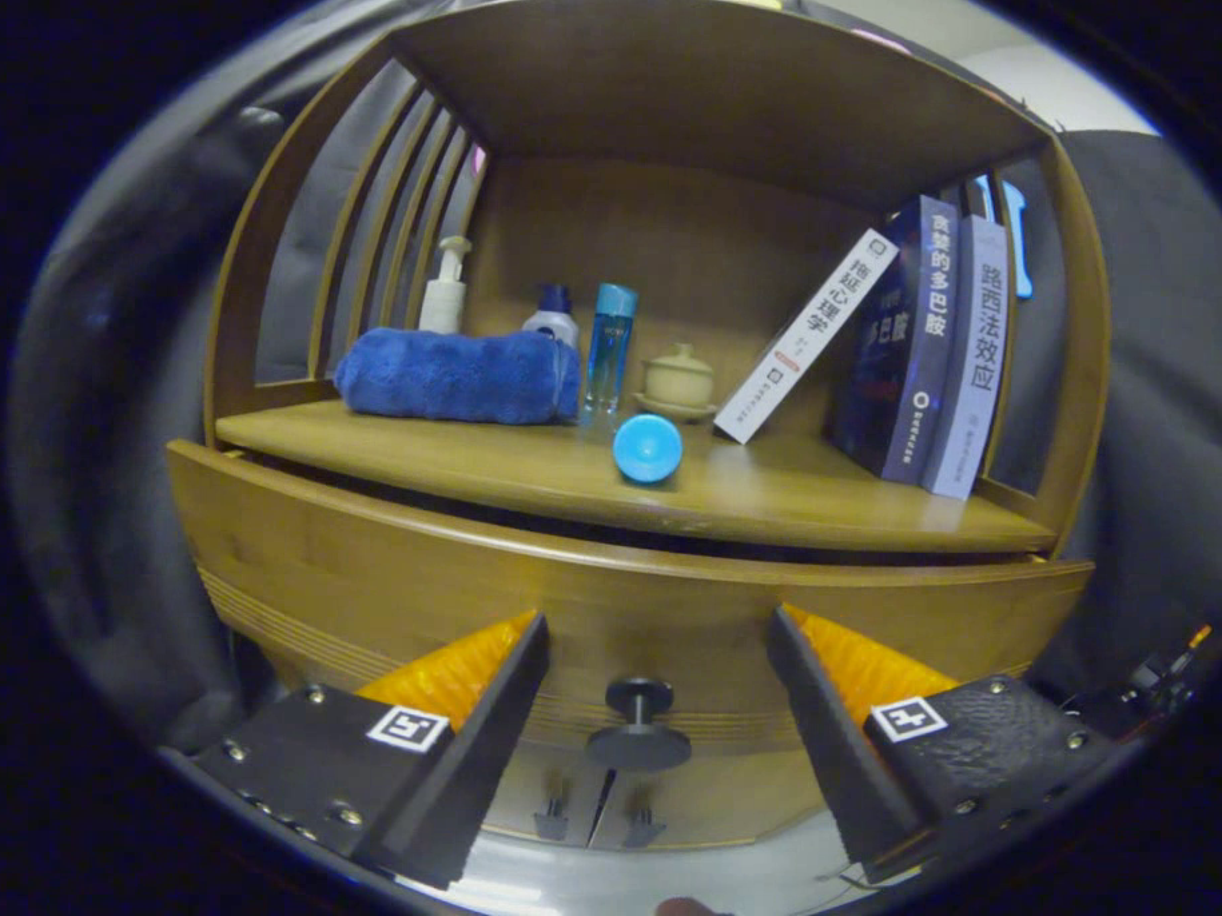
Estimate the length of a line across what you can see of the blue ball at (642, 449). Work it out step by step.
Real span ~ 3.3 cm
Edge pixels: (612, 449), (683, 449)
Span in the image = 683 - 612 = 71 px
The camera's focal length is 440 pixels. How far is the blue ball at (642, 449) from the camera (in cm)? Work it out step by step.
Distance from the camera = focal length * real span / span in the image = 440 * 3.3 / 71 = 20.5 cm
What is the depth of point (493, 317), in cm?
47.0
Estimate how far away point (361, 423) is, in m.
0.22
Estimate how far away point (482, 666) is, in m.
0.10
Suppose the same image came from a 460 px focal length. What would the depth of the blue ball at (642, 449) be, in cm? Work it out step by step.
Distance from the camera = focal length * real span / span in the image = 460 * 3.3 / 71 = 21.4 cm
